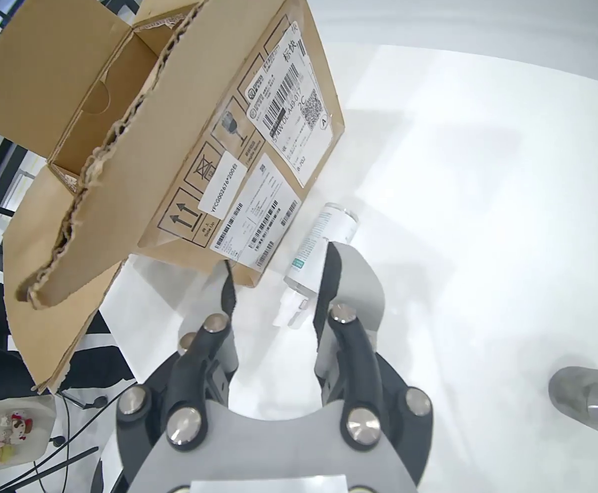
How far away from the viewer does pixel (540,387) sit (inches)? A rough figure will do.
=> It's roughly 7 inches from the lens.
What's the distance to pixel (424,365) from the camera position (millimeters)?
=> It's 214 millimeters away.
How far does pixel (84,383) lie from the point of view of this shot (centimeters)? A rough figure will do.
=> Approximately 81 centimeters.
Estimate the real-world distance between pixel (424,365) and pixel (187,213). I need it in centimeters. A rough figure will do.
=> That's roughly 24 centimeters.
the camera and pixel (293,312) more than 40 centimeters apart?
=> No
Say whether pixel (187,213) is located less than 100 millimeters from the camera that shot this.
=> No
